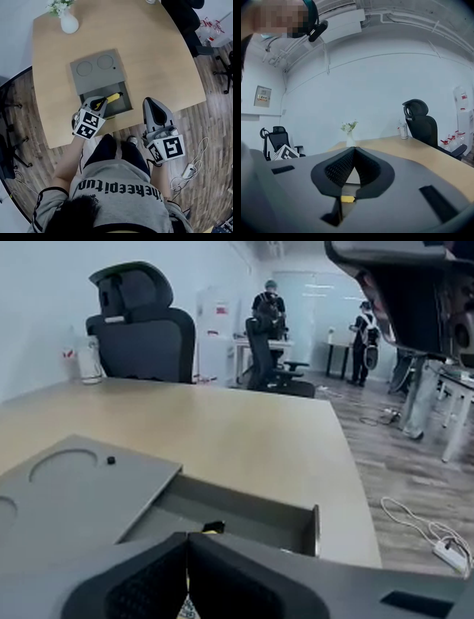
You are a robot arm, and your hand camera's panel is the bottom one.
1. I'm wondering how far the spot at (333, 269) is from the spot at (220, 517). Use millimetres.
5584 millimetres
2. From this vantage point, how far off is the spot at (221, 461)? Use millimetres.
325 millimetres
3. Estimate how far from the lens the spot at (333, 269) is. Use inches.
158.4 inches
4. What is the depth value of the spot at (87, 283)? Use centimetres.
72.7 centimetres
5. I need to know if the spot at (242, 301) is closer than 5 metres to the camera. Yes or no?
yes
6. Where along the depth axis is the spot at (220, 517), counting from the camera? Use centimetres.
22.4 centimetres
